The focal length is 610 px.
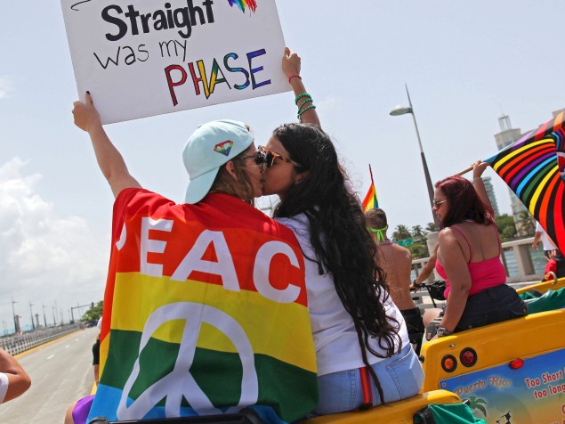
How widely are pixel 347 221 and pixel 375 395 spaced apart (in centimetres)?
64

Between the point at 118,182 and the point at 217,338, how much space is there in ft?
3.06

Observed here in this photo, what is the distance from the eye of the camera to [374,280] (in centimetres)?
227

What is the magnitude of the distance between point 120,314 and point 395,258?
13.2 ft

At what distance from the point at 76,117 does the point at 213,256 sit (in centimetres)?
143

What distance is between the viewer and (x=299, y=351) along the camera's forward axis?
199 centimetres

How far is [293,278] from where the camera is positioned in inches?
80.1

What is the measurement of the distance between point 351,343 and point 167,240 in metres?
0.76

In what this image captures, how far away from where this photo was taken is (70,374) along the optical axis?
18.3 metres

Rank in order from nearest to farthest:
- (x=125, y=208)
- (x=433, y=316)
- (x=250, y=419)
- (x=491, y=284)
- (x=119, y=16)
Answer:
(x=250, y=419)
(x=125, y=208)
(x=119, y=16)
(x=491, y=284)
(x=433, y=316)

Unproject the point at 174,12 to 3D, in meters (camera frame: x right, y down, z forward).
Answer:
(-0.58, -1.08, 3.32)

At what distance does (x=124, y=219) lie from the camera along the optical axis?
2.08m

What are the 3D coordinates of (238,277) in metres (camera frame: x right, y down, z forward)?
(-0.14, 0.21, 1.96)

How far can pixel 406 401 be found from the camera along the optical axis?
2251mm

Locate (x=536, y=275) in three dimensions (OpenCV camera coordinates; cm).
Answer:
(583, 146, 1391)

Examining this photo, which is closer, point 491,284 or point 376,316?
point 376,316

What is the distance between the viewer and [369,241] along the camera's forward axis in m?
2.36

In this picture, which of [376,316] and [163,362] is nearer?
[163,362]

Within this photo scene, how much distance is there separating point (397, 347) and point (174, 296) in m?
0.88

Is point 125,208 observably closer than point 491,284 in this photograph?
Yes

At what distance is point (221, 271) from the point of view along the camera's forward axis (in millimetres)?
1940

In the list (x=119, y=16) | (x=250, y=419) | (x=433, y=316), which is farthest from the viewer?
(x=433, y=316)

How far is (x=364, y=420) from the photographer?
213 centimetres
